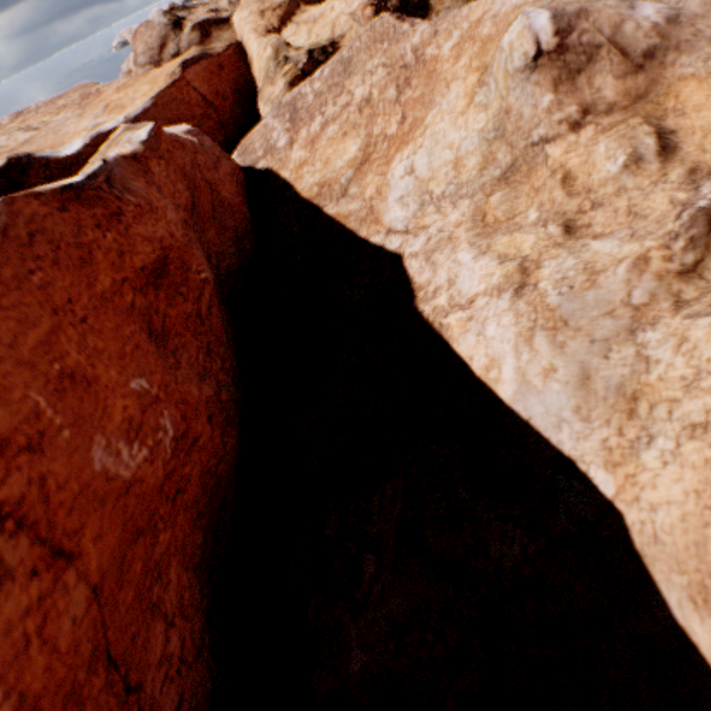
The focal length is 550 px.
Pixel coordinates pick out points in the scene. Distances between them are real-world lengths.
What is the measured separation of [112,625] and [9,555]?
7.16ft

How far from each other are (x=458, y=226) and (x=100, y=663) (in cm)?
1269

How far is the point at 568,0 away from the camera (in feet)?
46.2

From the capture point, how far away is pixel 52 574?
7.02 m

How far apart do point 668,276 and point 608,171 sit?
3748mm

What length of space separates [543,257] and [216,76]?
27983 mm

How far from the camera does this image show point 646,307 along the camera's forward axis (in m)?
10.6

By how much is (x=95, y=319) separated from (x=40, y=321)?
1.21m

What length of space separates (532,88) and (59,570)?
48.9ft

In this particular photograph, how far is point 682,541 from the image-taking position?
8348mm

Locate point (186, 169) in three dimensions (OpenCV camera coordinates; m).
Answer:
(-5.28, -5.98, 17.36)

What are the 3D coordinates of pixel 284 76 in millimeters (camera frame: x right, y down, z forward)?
(-3834, -15518, 29233)

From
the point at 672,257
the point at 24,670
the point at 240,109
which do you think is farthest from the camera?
the point at 240,109

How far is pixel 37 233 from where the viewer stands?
8.50 m

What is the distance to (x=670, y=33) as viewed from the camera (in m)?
12.8

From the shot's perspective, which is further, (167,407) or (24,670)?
(167,407)

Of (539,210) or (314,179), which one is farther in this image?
(314,179)

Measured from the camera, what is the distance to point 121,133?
16.5 meters

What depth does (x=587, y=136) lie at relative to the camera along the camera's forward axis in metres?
13.5

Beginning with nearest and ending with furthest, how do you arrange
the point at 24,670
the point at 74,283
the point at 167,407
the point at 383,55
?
the point at 24,670 → the point at 74,283 → the point at 167,407 → the point at 383,55

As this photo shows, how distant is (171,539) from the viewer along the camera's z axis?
32.8ft

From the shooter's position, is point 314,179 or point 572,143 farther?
point 314,179

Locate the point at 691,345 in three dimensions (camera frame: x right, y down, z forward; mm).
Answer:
(6024, -216, 9425)
